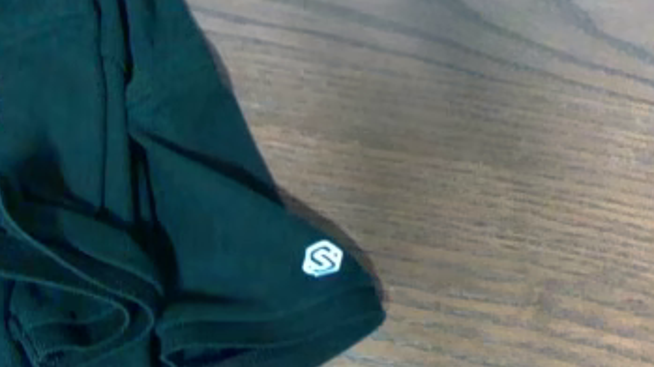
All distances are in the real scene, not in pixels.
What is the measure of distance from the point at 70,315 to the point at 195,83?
125 millimetres

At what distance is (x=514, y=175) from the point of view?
1.025 ft

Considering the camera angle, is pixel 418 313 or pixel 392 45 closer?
pixel 418 313

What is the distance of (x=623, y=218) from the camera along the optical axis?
30.0cm

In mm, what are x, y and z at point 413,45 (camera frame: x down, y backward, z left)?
(-76, -340, -49)

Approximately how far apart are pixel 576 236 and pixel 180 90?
21.3 cm

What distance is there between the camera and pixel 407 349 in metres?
0.289

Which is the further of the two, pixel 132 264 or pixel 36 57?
pixel 36 57

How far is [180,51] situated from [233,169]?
0.069 metres

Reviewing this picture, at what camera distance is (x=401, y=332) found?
291mm

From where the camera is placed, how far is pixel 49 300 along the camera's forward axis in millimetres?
277

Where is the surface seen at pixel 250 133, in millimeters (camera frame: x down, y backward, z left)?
(-25, -330, 38)

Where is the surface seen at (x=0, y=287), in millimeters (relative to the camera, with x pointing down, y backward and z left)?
(44, -276, 134)

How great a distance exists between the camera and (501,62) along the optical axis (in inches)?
13.11

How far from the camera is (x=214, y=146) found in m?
0.316

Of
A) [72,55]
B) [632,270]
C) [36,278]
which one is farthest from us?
[72,55]

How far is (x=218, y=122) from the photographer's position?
12.69 inches

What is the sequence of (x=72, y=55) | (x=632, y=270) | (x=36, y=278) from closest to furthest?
1. (x=36, y=278)
2. (x=632, y=270)
3. (x=72, y=55)

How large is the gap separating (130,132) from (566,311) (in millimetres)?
230

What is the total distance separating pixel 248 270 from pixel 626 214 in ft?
0.642

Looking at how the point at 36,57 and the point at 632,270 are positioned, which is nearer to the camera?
the point at 632,270

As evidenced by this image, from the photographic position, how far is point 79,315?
279 millimetres

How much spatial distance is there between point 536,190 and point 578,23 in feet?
0.345
